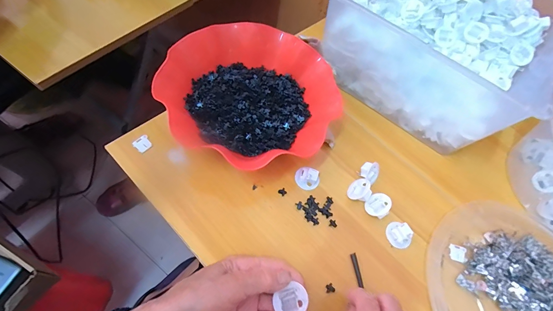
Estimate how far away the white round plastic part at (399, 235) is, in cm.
35.6
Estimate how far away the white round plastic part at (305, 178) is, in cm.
37.5
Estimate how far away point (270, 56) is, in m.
0.343
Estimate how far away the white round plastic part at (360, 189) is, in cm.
37.1
